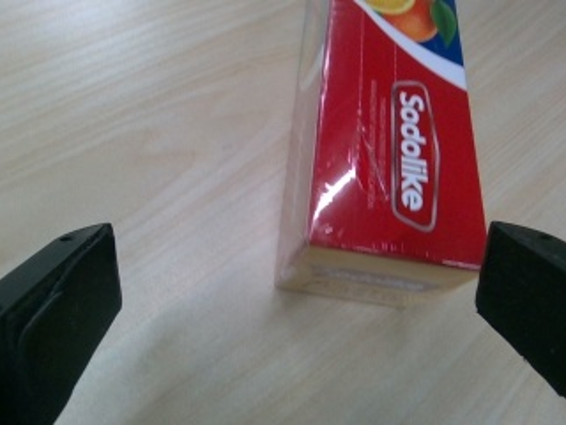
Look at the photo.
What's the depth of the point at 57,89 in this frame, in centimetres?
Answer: The depth is 16.6 cm.
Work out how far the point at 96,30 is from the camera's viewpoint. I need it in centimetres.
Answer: Roughly 18.4 cm from the viewpoint.
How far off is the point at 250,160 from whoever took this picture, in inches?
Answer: Close to 6.7 in.
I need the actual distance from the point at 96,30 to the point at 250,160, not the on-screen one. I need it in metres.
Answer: I get 0.104 m.
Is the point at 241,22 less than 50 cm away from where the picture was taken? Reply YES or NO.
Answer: YES
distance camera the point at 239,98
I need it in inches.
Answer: Around 7.2 in.
